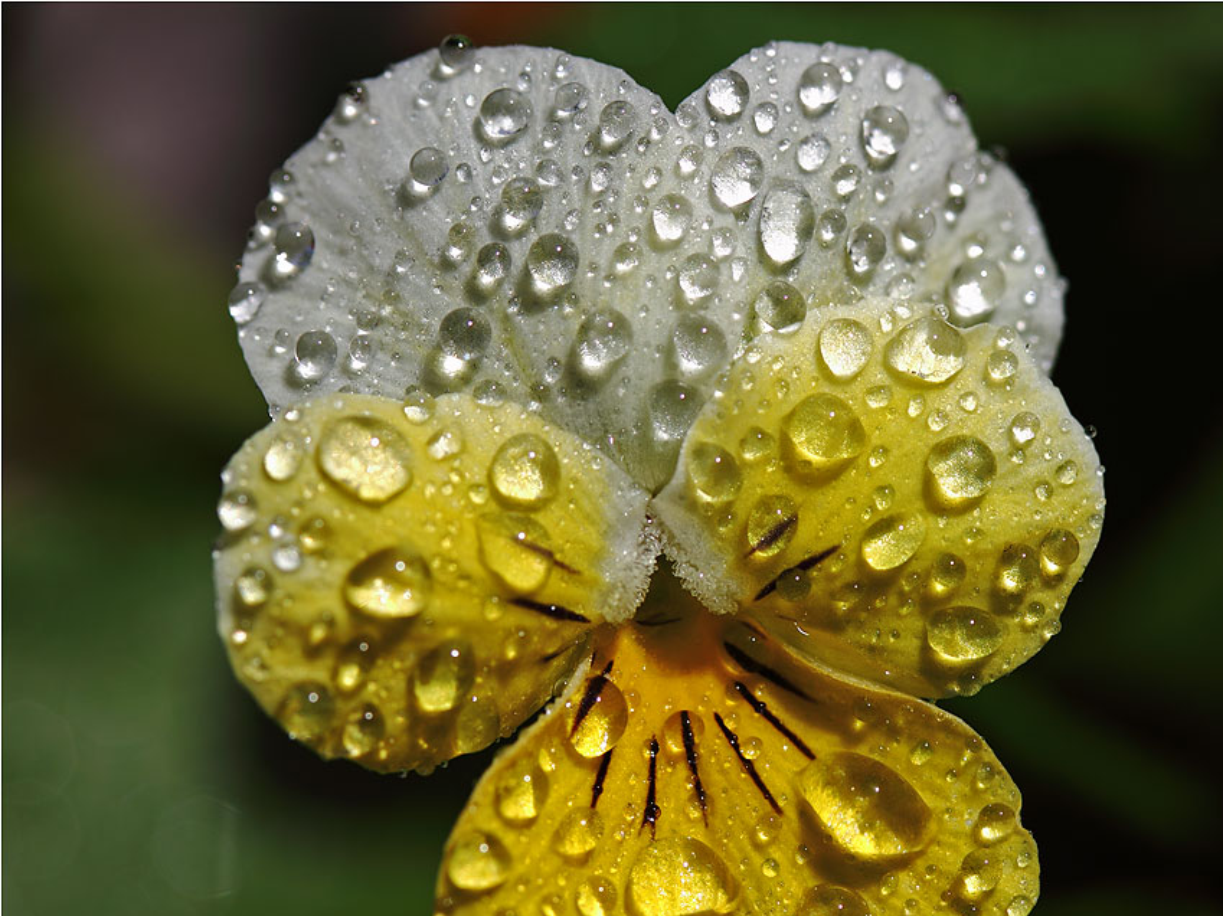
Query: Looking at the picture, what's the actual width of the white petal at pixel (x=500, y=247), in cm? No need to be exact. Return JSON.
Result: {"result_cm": 1}
